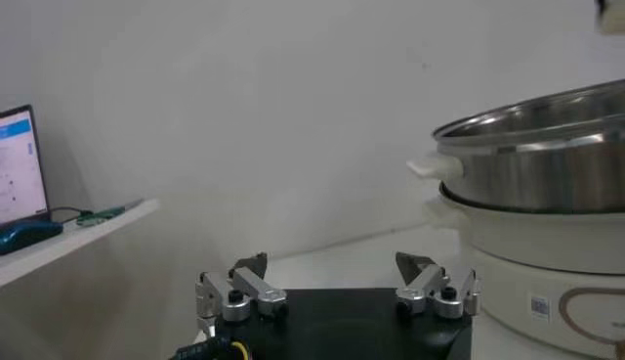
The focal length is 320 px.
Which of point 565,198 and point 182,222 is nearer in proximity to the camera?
point 565,198

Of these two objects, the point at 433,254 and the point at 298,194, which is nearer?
the point at 433,254

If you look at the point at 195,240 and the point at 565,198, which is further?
the point at 195,240

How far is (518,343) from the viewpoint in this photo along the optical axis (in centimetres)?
32.8

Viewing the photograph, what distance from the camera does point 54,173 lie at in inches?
28.93

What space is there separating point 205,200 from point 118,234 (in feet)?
0.76

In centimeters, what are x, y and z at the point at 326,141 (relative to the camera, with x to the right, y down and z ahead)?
(2.3, -8.7, 67.6)

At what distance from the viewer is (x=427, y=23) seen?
0.62 metres

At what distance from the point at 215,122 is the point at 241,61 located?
0.14m

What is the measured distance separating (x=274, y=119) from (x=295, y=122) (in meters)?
0.04

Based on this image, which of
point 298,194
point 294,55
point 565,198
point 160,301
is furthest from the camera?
point 160,301

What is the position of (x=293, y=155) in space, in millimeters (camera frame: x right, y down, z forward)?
(-47, -60, 687)

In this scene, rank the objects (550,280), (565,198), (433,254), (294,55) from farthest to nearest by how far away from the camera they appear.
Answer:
1. (294,55)
2. (433,254)
3. (550,280)
4. (565,198)

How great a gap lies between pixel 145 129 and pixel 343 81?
1.449 ft

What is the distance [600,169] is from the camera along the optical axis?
0.780 ft

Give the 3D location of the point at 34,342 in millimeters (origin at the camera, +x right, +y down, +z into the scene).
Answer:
(-720, 408, 816)

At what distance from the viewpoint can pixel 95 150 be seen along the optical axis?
0.72 metres

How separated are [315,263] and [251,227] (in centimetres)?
17.6

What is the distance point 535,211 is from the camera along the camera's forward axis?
273mm

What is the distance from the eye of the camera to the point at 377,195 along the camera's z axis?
0.69 m

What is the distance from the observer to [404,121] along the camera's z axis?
658 millimetres

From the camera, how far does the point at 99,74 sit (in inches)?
26.90

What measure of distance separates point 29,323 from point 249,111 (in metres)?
0.78
